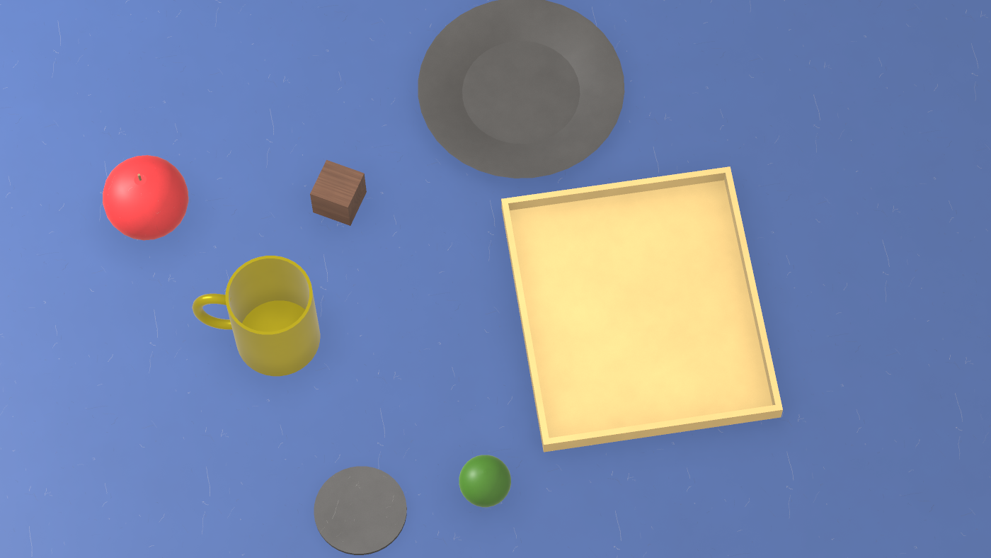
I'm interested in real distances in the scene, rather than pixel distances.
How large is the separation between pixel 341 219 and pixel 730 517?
0.489 m

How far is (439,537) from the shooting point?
240.6 cm

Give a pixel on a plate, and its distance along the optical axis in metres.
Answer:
[521,88], 2.606 metres

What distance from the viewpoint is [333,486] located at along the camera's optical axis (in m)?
2.425

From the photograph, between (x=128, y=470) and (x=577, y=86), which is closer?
(x=128, y=470)

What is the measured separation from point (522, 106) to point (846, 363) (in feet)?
1.390

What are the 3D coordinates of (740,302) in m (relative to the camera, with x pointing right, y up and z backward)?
(0.241, -0.023, -2.503)

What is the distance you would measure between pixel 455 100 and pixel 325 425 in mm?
374

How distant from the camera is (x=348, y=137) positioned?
2.589 metres

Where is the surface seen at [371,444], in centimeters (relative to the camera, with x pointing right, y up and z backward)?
(-11.8, -15.9, -244.7)

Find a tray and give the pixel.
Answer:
[639, 309]

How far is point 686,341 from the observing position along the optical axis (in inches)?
97.85

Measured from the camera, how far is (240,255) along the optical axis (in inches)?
99.74

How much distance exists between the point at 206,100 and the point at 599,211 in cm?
42.0

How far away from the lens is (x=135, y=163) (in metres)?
2.495

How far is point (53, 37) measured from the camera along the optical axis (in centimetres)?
264.2

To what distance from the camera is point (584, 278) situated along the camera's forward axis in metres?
2.515

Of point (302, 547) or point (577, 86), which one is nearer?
point (302, 547)
